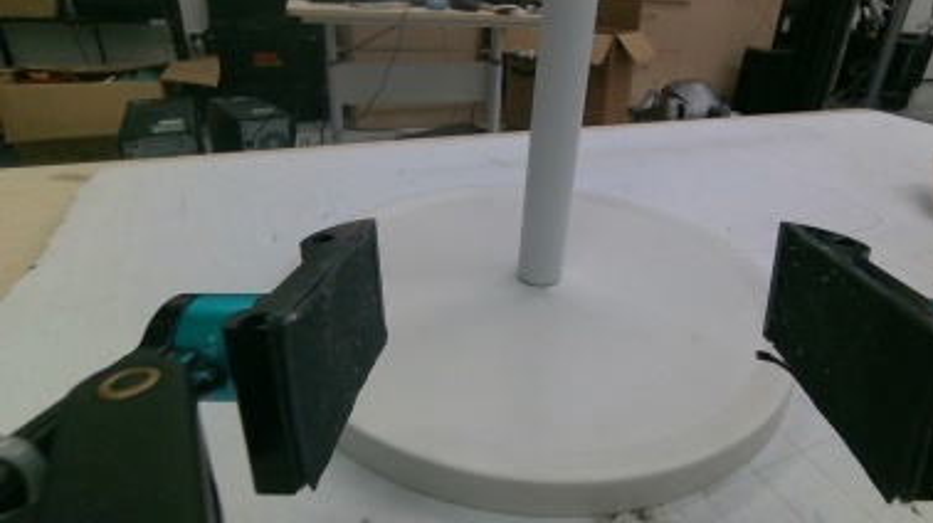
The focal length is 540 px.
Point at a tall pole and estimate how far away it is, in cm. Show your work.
Location: (554, 196)
Edge pixels: (533, 105), (580, 109)
Size in the image = √((580 − 533)² + (109 − 105)²) = 47 px
Real size ≈ 1.7 cm
Depth = focal length × real size / size in the image = 540 × 1.7 / 47 = 19.5 cm
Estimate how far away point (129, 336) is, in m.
0.198
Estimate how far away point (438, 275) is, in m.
0.230
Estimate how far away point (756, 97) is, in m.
3.169
